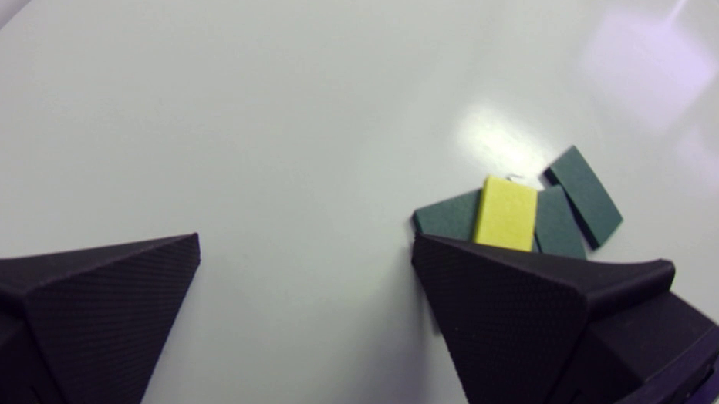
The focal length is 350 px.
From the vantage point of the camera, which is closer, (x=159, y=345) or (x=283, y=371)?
(x=159, y=345)

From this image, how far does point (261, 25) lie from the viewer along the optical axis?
0.524 feet

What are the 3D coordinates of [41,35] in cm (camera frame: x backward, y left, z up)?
(-16.4, 24.5, 12.3)

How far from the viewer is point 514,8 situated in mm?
173

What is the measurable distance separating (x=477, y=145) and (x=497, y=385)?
97mm

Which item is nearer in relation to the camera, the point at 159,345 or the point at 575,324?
the point at 575,324

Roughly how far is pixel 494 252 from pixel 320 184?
7.3 cm

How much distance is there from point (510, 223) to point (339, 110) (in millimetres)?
81

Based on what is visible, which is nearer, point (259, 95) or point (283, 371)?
point (283, 371)

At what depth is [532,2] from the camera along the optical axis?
17.7 centimetres

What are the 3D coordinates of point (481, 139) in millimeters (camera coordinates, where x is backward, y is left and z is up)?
(-140, -52, 24)

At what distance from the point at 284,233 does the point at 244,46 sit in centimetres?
9.8

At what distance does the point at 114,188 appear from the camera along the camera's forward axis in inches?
4.95

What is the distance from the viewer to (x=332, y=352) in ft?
0.360

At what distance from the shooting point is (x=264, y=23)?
160 millimetres

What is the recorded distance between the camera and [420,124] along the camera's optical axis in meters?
0.141

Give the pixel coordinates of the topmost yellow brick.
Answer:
(506, 213)

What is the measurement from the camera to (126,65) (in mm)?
150
